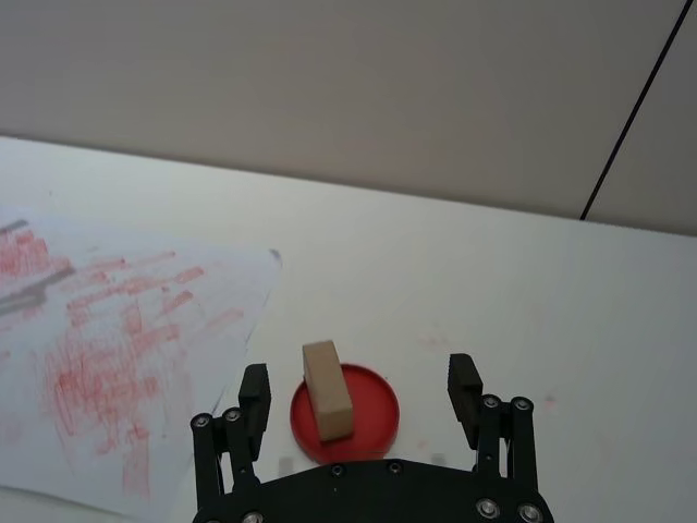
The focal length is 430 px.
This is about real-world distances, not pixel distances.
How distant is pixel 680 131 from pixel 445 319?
0.878 ft

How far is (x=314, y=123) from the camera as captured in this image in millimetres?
416

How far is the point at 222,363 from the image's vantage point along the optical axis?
27.6 cm

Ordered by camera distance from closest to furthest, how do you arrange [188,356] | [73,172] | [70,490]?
1. [70,490]
2. [188,356]
3. [73,172]

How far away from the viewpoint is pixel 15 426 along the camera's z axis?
23.7cm

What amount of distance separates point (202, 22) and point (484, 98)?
255 millimetres

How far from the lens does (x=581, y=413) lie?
268 millimetres

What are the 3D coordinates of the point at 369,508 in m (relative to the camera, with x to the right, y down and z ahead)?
(0.004, 0.057, 0.098)

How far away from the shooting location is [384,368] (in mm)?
283

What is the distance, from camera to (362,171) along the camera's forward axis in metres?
0.44

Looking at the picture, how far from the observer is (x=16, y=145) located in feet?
1.50

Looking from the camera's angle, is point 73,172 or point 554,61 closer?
point 554,61

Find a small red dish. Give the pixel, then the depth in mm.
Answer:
(377, 423), 248 mm

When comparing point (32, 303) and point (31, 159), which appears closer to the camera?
point (32, 303)

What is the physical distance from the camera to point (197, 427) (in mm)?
143

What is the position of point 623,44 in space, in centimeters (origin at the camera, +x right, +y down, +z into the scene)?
(21.4, -17.1, 33.2)

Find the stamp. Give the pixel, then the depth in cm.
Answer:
[327,388], 22.7 cm

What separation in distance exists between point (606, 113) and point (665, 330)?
18.8 centimetres

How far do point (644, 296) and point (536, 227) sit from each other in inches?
4.23
